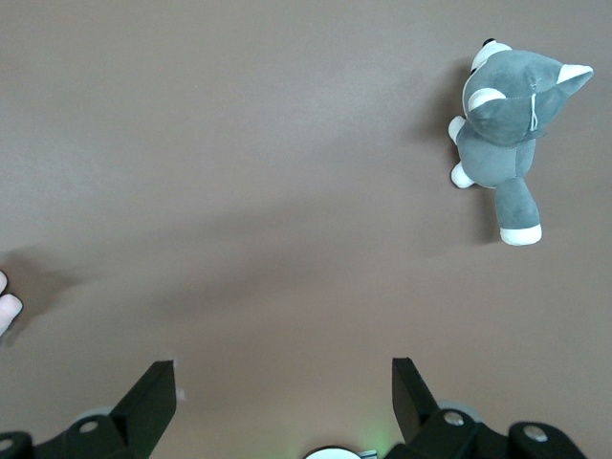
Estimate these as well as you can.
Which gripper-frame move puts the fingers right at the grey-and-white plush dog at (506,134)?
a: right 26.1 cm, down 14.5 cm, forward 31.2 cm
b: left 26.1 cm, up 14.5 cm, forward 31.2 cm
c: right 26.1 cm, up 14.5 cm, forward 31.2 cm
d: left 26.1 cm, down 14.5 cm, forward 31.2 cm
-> c
